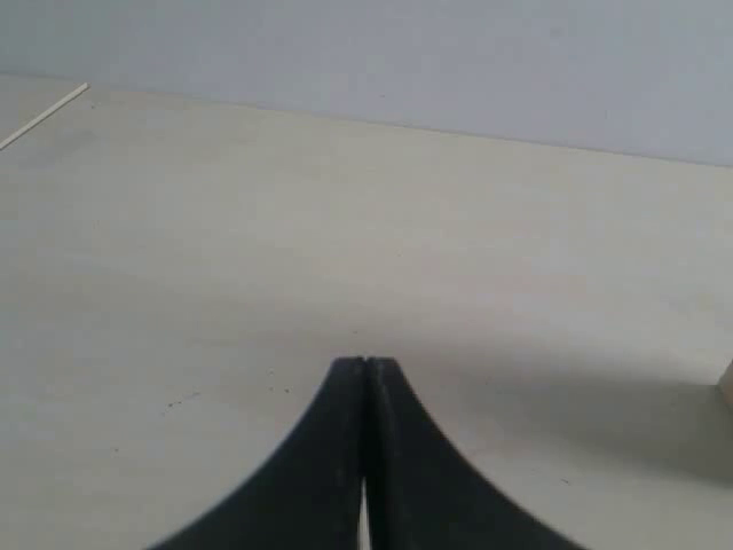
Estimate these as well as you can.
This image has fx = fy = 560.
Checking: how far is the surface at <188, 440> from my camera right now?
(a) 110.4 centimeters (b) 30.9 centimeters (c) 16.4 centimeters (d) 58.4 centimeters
b
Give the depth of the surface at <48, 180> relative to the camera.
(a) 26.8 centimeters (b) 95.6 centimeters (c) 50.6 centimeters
c
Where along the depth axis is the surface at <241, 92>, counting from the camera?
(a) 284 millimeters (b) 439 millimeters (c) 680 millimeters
c
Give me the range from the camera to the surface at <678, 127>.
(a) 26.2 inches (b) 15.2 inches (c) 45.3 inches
a
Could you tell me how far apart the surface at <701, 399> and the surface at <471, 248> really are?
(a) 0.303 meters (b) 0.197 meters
b
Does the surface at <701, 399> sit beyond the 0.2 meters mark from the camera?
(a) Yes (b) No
a
